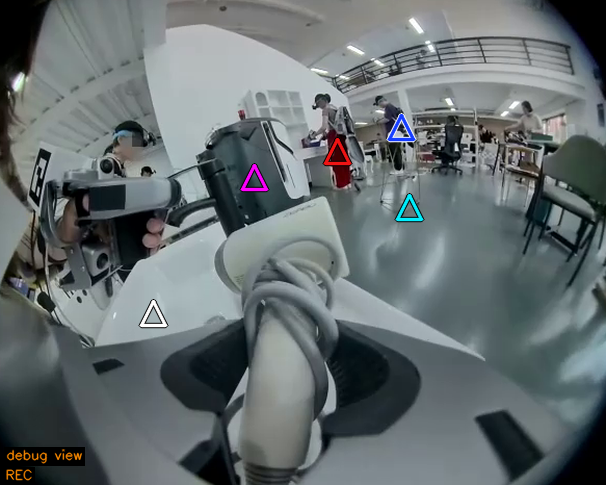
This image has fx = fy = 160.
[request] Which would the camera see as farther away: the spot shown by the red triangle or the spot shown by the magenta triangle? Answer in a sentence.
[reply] The spot shown by the red triangle sits farther back.
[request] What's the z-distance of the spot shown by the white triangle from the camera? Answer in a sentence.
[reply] Its depth is about 29.5 cm.
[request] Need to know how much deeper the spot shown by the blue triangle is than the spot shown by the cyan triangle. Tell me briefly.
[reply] 87.7 cm more distance.
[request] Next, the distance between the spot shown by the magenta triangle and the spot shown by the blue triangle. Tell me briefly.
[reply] roughly 299.9 cm
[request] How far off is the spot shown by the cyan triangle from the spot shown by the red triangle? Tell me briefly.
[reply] Close to 129.1 cm.
